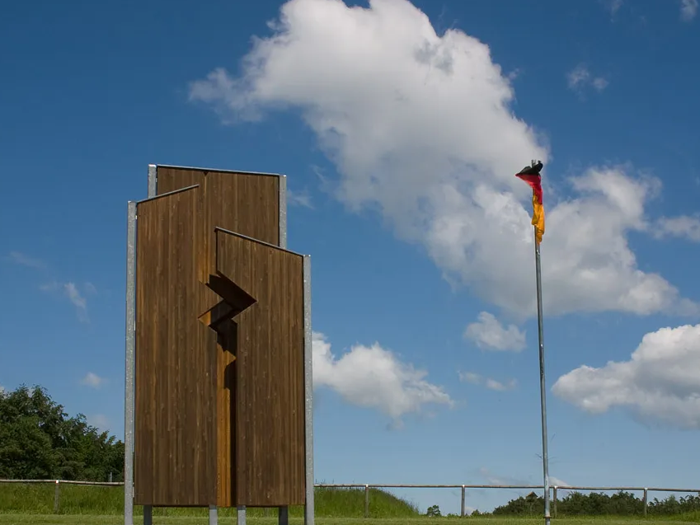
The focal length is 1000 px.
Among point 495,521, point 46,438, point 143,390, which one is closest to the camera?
point 143,390

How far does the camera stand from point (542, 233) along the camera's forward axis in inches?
607

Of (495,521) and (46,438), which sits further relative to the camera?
(46,438)

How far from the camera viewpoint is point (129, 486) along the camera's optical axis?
14.3 m

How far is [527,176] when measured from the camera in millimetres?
15819

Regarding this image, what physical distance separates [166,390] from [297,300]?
2.33 m

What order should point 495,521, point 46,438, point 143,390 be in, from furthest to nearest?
1. point 46,438
2. point 495,521
3. point 143,390

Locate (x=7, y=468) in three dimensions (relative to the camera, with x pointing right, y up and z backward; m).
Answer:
(-17.79, -10.73, -52.26)

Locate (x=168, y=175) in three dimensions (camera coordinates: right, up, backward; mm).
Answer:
(-2808, 1339, -15595)

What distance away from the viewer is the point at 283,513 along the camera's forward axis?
590 inches

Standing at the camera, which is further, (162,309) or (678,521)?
(678,521)

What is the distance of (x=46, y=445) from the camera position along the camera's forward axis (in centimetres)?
5319

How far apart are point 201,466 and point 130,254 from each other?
10.7 feet

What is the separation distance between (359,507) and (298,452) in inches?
439

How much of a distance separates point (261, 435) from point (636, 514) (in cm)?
1611

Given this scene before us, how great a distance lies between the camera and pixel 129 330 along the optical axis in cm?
1442

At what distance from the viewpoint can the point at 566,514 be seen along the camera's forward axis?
26.9 meters

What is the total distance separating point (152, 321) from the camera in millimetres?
14487

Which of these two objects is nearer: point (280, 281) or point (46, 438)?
point (280, 281)

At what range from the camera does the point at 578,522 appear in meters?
22.1

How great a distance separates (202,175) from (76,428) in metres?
44.2

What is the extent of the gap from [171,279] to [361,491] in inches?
494

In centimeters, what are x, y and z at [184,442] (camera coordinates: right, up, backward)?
(-238, -259, -1434)
